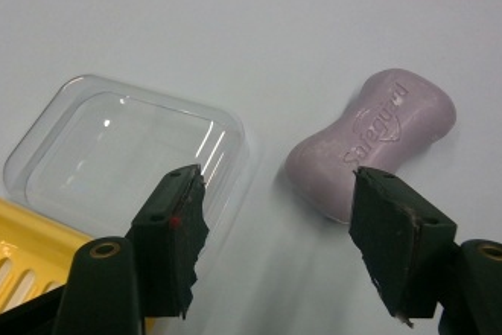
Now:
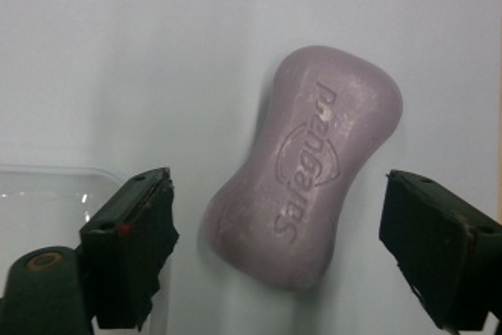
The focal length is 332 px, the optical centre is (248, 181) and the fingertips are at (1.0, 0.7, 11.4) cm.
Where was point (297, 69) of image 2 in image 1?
[383, 74]
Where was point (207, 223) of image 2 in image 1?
[296, 150]
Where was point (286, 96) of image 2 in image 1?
[372, 88]
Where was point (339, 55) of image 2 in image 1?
[415, 75]
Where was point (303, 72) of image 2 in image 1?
[387, 75]
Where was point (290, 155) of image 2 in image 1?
[366, 119]
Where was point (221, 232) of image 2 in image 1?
[303, 155]
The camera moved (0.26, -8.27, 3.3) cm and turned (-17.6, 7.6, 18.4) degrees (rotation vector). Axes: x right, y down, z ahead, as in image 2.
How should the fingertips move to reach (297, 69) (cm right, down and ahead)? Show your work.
In image 1: (383, 74)
Lens distortion: small
Without the rotation = (383, 74) rotated by (17.6, -7.6, -18.4) degrees = (291, -85)
Parallax in y = -85 - 69 = -154 px
Pixels from centre = -85 - 181 = -266 px
Depth = (focal length × move down - pixels from centre × move ahead) / parallax = (332 × (-8.27) - (-266) × 3.3) / (-154) = (-2745.64 - (-877.8)) / (-154) = -1867.84 / (-154) = 12.1 cm
Right of the camera = (x - centre x) × depth / focal length = (297 - 248) × 12.1 / 332 = 1.8 cm
Down from the camera = (y - centre y) × depth / focal length = (69 - 181) × 12.1 / 332 = -4.1 cm
Offset = (right, down, depth) - fingertips = (1.8, -4.1, 12.1) - (1.0, 0.7, 11.4) = (0.8, -4.8, 0.7) cm
Between the fingers? no
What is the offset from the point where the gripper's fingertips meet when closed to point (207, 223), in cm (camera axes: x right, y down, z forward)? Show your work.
In image 1: (296, 150)
Lens distortion: small
Without the rotation = (296, 150) rotated by (17.6, -7.6, -18.4) degrees = (224, 35)
Parallax in y = 35 - 223 = -188 px
Pixels from centre = 35 - 181 = -146 px
Depth = (focal length × move down - pixels from centre × move ahead) / parallax = (332 × (-8.27) - (-146) × 3.3) / (-188) = (-2745.64 - (-481.8)) / (-188) = -2263.84 / (-188) = 12.0 cm
Right of the camera = (x - centre x) × depth / focal length = (207 - 248) × 12.0 / 332 = -1.5 cm
Down from the camera = (y - centre y) × depth / focal length = (223 - 181) × 12.0 / 332 = 1.5 cm
Offset = (right, down, depth) - fingertips = (-1.5, 1.5, 12.0) - (1.0, 0.7, 11.4) = (-2.5, 0.8, 0.6) cm
Between the fingers? maybe
